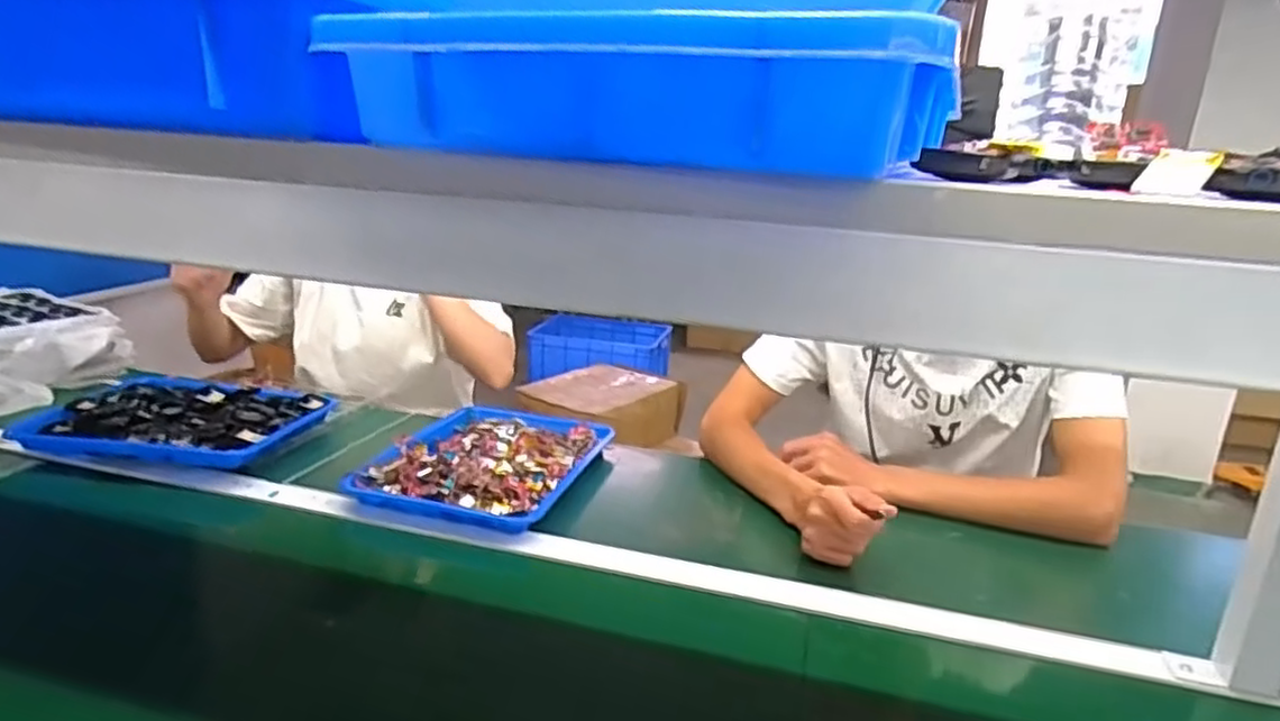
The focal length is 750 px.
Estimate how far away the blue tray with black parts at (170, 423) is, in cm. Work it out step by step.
Edge pixels: (5, 433), (335, 401)
Real size ≈ 45.2 cm
Apparent size = √((335 - 5)² + (433 - 401)²) = 332 px
Depth = focal length × real size / apparent size = 750 × 45.2 / 332 = 102.1 cm
